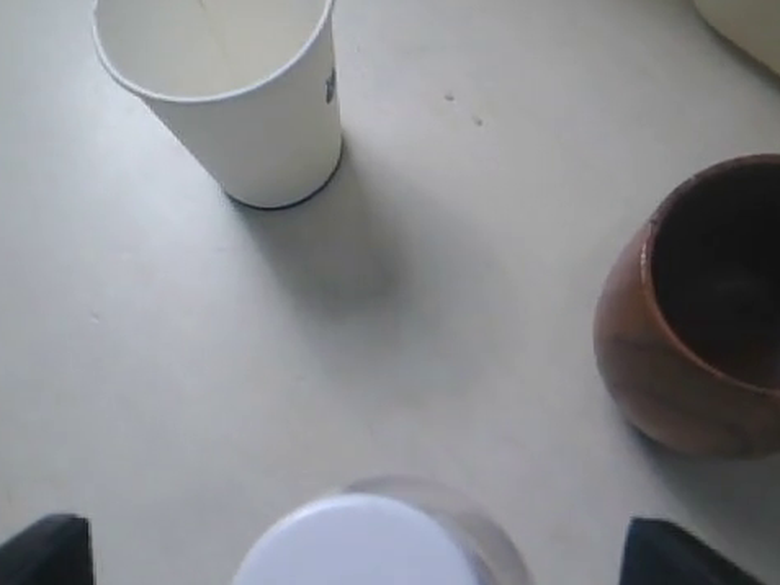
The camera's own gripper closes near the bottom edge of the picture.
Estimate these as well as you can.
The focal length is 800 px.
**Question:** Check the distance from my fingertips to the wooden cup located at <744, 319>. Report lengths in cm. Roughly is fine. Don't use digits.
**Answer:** Nineteen centimetres.

